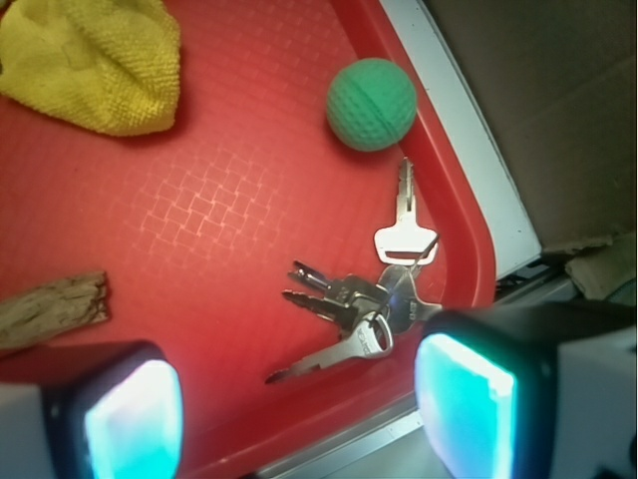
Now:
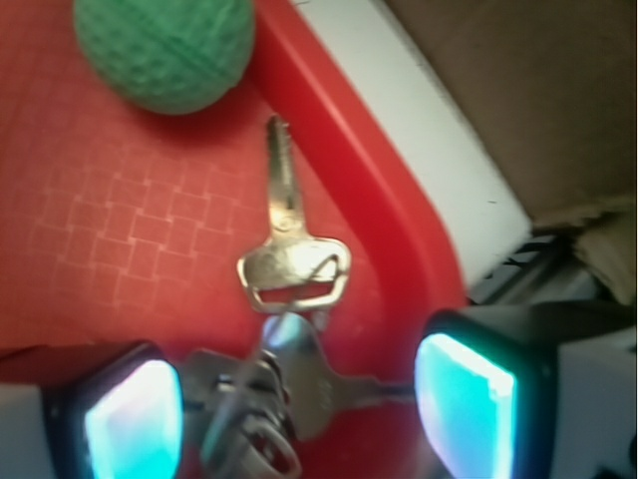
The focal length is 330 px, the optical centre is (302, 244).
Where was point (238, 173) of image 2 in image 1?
[380, 185]
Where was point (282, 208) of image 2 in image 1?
[404, 209]
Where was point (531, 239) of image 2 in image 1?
[539, 258]
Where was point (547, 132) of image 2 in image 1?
[559, 194]
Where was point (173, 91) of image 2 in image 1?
[374, 141]
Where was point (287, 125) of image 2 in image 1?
[412, 165]
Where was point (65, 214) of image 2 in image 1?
[288, 189]
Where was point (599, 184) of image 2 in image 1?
[584, 229]
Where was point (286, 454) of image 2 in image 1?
[387, 337]
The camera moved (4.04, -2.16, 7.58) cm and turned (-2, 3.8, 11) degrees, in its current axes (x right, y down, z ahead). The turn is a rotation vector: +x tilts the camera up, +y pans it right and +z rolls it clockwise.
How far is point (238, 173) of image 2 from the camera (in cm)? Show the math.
In image 1: (380, 185)
Lens distortion: small
With the camera's turn undone = (380, 185) rotated by (2, -3.8, -11) degrees = (344, 162)
Shift in x = 344 − 238 = 106 px
Pixels from centre = 344 − 302 = 42 px
Depth = (focal length × move right − pixels from centre × move ahead) ÷ shift = (330 × 4.04 − 42 × 7.58) ÷ 106 = (1333.2 − 318.36) ÷ 106 = 1014.84 ÷ 106 = 9.6 cm
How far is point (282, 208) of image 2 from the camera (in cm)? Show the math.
In image 1: (404, 209)
Lens distortion: small
With the camera's turn undone = (404, 209) rotated by (2, -3.8, -11) degrees = (372, 182)
Shift in x = 372 − 282 = 90 px
Pixels from centre = 372 − 302 = 70 px
Depth = (focal length × move right − pixels from centre × move ahead) ÷ shift = (330 × 4.04 − 70 × 7.58) ÷ 90 = (1333.2 − 530.6) ÷ 90 = 802.6 ÷ 90 = 8.9 cm
